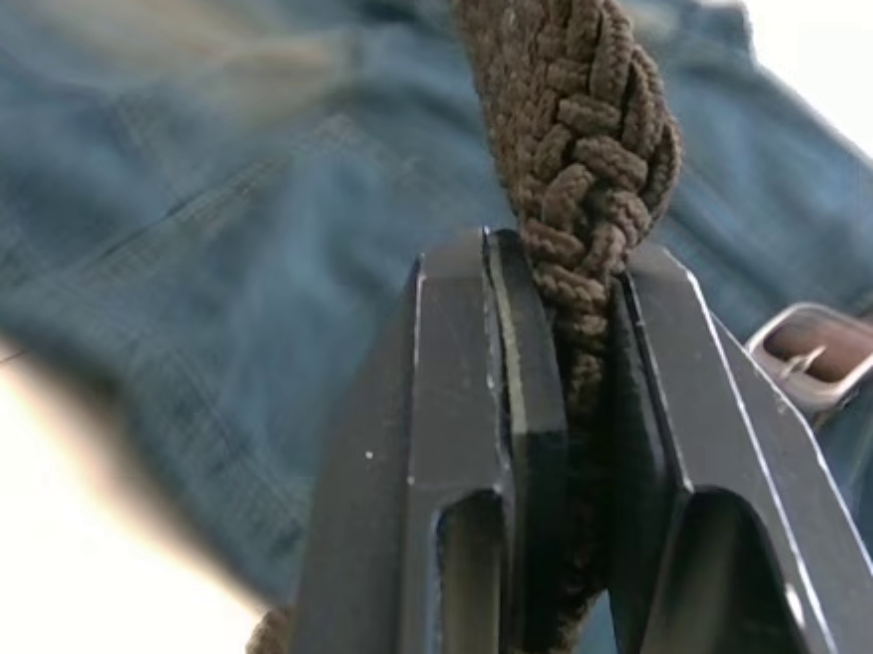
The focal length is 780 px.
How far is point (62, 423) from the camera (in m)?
0.217
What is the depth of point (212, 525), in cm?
20.2
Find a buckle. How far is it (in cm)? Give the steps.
Location: (818, 351)
Endpoints: (784, 311), (857, 384)
Span in the image = sqrt((857 - 784)^2 + (384 - 311)^2) = 103 px
Physical span ≈ 4.0 cm
Depth = focal length * physical span / span in the image = 780 * 4.0 / 103 = 30.3 cm
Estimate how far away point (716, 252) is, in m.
0.357
